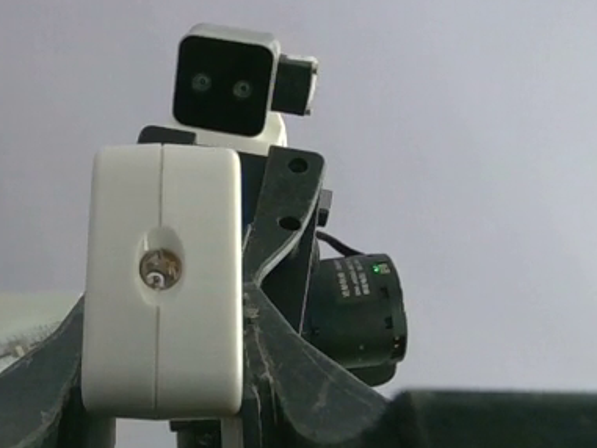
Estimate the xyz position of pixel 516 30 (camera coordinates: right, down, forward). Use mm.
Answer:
(249, -227, 832)

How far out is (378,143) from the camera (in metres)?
0.833

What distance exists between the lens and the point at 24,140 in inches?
32.00

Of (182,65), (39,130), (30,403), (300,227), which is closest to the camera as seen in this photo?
(30,403)

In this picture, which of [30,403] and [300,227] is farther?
[300,227]

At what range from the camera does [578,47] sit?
2.744 ft

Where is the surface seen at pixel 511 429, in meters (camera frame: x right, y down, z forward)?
(0.010, 0.010, 0.036)

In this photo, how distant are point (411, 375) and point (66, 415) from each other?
0.808 metres

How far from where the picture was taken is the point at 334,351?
32.8 centimetres

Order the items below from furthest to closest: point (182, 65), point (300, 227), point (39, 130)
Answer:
point (39, 130), point (182, 65), point (300, 227)

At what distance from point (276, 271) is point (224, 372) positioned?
17.0 cm

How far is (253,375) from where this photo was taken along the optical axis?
9.2 centimetres

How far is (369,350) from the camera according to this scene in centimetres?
33.3

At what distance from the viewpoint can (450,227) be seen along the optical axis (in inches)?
33.21

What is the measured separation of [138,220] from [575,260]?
0.843 m

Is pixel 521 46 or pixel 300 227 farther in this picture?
pixel 521 46

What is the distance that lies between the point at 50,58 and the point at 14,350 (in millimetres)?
376

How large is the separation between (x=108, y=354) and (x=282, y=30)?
0.782 m

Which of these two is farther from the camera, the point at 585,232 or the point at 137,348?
the point at 585,232

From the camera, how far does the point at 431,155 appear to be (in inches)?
32.95

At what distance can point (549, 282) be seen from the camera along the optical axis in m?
0.853

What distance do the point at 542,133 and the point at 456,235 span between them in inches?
6.06

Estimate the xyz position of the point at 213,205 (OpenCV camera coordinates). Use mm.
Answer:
(-11, -2, 84)
